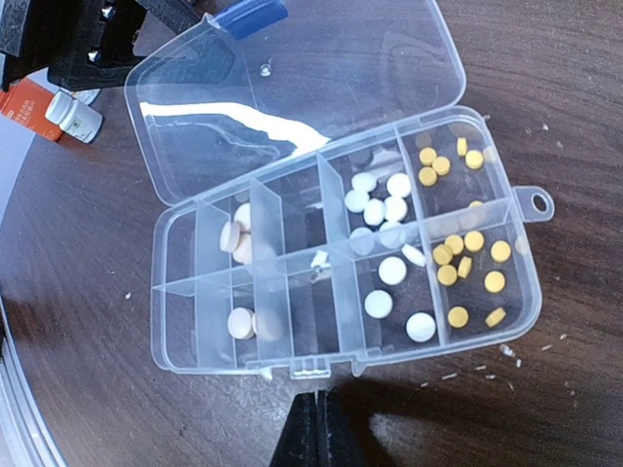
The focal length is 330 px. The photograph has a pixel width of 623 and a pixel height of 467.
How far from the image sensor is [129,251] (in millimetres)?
162

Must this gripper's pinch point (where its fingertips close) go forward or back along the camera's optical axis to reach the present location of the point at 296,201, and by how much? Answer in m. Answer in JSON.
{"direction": "forward", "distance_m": 0.029}

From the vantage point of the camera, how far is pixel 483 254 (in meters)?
0.087

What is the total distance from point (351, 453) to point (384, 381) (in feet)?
0.105

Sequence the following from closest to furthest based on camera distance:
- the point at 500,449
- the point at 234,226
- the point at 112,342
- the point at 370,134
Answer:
the point at 500,449 < the point at 370,134 < the point at 234,226 < the point at 112,342

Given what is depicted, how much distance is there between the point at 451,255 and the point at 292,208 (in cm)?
5.9

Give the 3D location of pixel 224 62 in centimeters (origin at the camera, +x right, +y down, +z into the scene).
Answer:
(-3.7, -6.8, 11.9)

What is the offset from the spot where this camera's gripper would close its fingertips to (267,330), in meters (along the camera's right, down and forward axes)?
(-0.017, -0.024, 0.006)

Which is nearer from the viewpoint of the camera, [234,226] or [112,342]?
[234,226]

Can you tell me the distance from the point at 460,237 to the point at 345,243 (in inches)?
1.33

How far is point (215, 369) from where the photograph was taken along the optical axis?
0.102 metres

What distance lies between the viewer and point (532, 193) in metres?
0.081

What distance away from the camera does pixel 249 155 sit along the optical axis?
5.06 inches

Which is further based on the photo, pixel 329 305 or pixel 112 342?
pixel 112 342

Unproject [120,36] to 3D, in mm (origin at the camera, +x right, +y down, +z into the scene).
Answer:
(-91, -90, 116)

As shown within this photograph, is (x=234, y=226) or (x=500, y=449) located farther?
(x=234, y=226)

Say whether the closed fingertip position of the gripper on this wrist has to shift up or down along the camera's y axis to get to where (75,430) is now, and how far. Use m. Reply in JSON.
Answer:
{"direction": "down", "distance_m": 0.078}

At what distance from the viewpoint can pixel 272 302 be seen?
102 mm

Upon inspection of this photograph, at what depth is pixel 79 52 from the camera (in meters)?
0.099

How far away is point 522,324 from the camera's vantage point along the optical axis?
75mm

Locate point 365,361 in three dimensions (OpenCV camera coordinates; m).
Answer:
(0.013, 0.033, 0.079)

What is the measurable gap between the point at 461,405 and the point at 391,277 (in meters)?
0.044

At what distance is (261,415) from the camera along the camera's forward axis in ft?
0.338

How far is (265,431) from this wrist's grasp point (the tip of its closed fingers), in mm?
26

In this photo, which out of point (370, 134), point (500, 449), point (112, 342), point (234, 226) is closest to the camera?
point (500, 449)

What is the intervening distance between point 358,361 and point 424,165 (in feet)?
0.210

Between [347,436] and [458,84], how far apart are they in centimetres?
11.7
